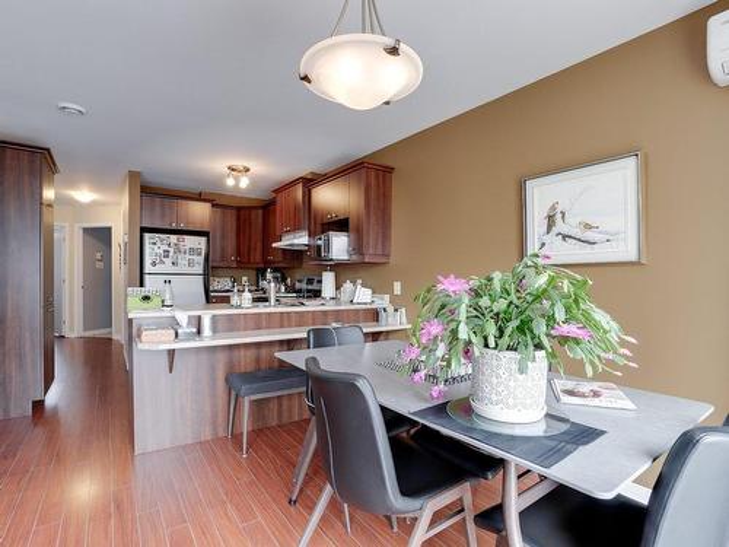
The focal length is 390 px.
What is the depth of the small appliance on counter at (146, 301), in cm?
294.7
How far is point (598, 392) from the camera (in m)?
1.39
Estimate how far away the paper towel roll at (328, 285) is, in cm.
441.0
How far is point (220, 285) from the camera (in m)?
5.88
